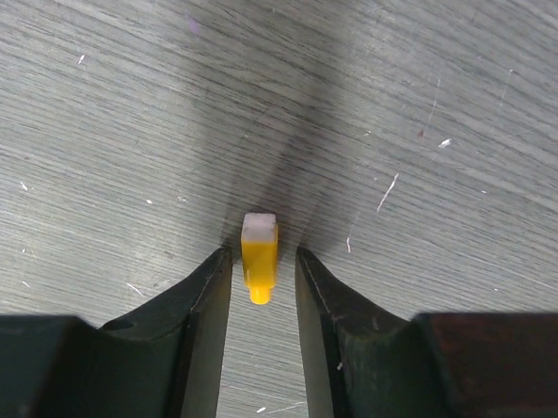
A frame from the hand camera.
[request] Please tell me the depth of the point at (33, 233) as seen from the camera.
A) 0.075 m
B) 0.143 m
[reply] B
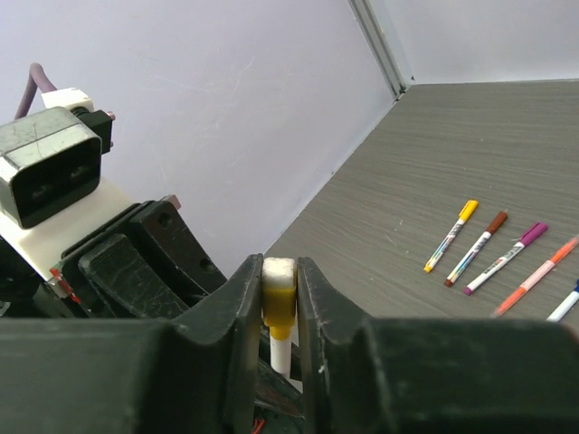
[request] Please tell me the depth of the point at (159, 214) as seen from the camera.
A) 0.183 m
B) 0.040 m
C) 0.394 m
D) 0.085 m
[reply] A
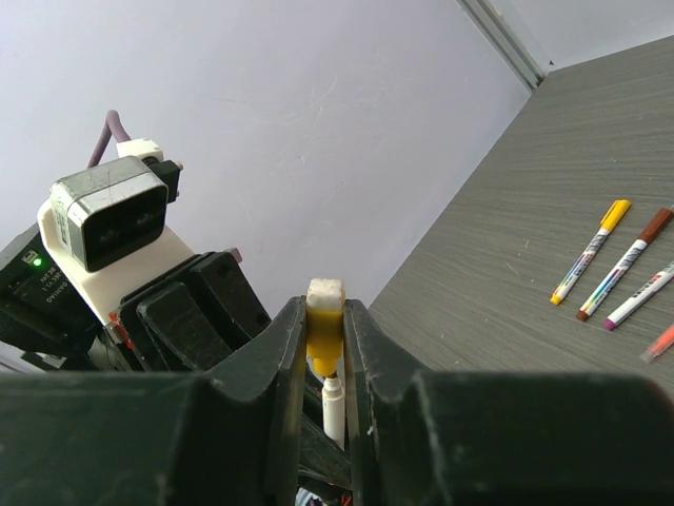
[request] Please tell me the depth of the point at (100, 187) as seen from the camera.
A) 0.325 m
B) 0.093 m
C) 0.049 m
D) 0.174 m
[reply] D
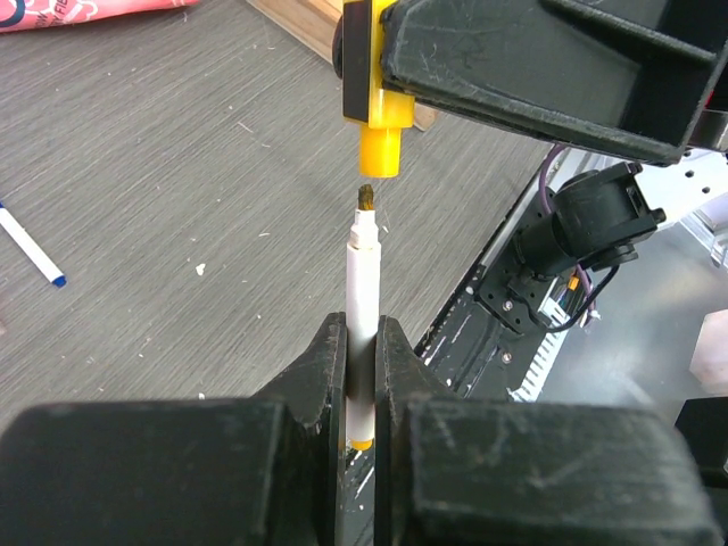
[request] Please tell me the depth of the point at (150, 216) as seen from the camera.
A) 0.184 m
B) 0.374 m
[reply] B
